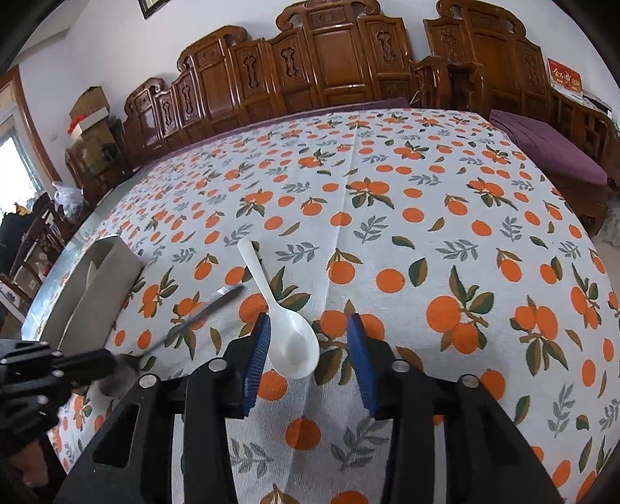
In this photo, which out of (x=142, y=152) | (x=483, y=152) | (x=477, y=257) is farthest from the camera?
(x=142, y=152)

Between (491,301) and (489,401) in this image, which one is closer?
(489,401)

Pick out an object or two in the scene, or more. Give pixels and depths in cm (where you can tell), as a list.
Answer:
- white plastic spoon [292,344]: 14.8 cm
- grey box [100,287]
- orange-print tablecloth [426,240]: 18.0 cm

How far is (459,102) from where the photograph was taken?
543mm

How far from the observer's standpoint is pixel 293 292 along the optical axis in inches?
7.09

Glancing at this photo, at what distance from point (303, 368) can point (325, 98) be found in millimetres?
1206

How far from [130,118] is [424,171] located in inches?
85.76

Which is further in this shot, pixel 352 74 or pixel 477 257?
pixel 352 74

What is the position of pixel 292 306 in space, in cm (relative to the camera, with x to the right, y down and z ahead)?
(-1.2, 3.3, 17.2)

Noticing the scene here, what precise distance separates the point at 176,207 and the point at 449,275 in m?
0.395

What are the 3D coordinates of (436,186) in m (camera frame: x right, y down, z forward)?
(0.139, -0.082, 0.224)

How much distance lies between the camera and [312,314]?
16.3 cm

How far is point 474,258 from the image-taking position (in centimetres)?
15.7

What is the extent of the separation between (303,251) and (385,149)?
0.714 feet

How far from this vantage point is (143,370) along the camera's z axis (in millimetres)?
159

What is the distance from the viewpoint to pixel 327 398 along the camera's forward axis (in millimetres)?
122

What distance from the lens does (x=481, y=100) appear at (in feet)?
1.311

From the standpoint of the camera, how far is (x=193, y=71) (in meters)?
0.986
